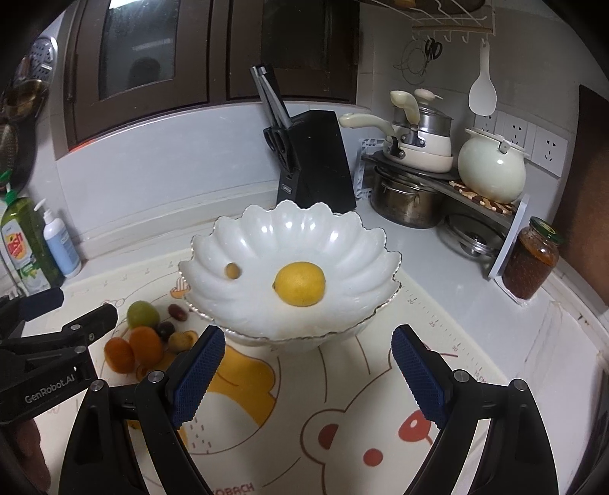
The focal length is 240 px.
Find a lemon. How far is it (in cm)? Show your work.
Location: (300, 284)
Edges: (273, 284), (325, 284)
Apparent size = 325 - 273 = 52 px
Actual size ≈ 6.5 cm
Distance = focal length * actual size / apparent size = 240 * 6.5 / 52 = 30.0 cm
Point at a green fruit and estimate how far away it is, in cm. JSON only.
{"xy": [143, 314], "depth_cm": 23.7}
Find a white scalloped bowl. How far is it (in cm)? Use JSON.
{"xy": [343, 232], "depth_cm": 38.4}
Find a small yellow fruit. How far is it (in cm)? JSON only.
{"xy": [231, 270], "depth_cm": 34.2}
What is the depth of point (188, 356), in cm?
8.3
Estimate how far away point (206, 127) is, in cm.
38.8
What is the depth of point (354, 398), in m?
0.21
